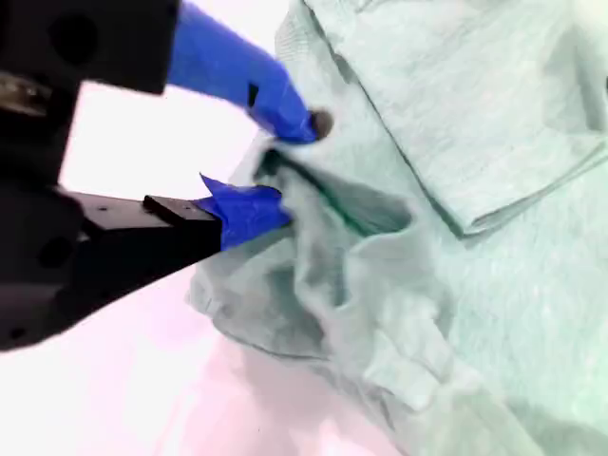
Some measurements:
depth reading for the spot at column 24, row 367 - 261mm
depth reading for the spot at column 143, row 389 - 191mm
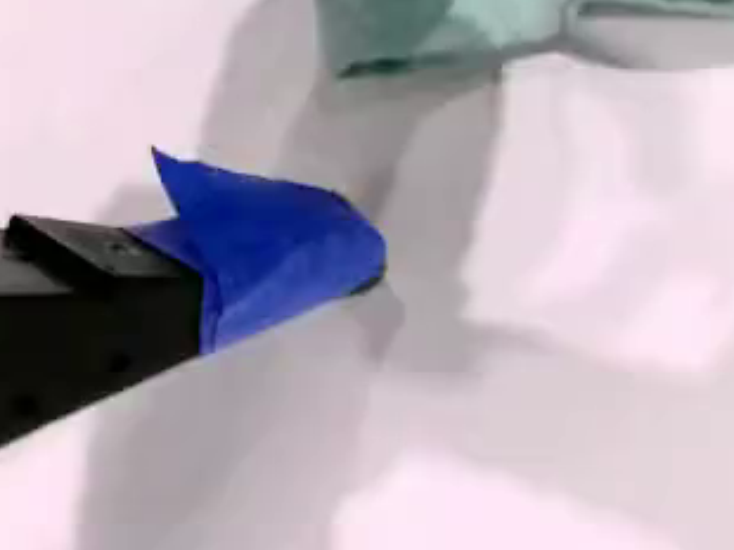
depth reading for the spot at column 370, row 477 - 133mm
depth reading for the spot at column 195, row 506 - 155mm
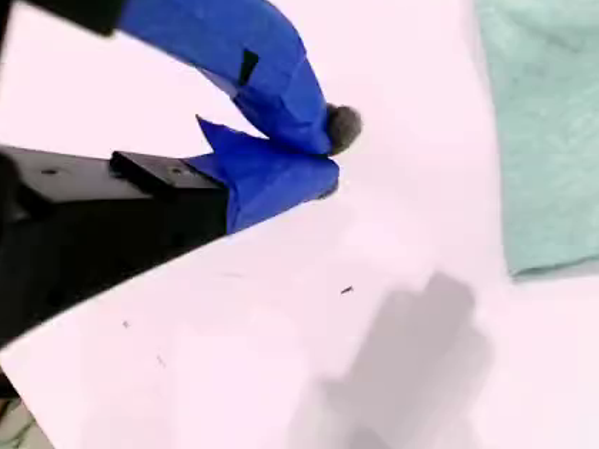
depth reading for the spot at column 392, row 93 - 194mm
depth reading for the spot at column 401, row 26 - 193mm
